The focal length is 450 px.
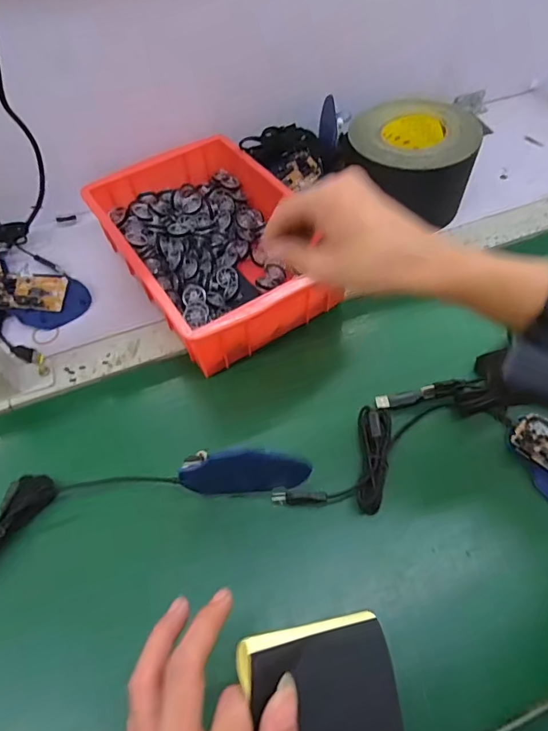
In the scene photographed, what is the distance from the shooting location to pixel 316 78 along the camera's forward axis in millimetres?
753

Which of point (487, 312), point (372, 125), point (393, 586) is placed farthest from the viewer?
point (372, 125)

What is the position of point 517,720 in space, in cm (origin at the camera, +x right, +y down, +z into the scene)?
(17.2, 25.0, 32.1)

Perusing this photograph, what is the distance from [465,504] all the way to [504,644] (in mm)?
107

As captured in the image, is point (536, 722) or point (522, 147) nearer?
point (536, 722)

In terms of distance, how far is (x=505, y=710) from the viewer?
326 mm

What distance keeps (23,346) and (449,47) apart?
769mm

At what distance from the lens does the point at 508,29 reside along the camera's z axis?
2.324 ft

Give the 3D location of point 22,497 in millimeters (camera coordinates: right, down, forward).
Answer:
(-223, 117, 403)

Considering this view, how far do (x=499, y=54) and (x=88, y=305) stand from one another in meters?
0.75

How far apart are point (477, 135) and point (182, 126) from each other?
1.487 feet

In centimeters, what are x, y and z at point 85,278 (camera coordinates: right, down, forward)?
(-23.5, -10.9, 56.6)

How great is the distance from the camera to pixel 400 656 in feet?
1.11

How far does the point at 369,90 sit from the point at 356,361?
54.5 centimetres

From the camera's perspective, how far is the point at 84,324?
537 mm

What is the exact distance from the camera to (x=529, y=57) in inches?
28.90

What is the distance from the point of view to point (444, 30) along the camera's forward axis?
708 mm

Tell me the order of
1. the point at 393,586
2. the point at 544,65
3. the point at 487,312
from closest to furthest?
the point at 487,312
the point at 393,586
the point at 544,65

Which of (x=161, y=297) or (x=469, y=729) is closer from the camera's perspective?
(x=469, y=729)

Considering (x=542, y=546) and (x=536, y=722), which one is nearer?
(x=536, y=722)

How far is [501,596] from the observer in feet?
1.20

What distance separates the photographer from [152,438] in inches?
27.06

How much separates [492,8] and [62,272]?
744 mm
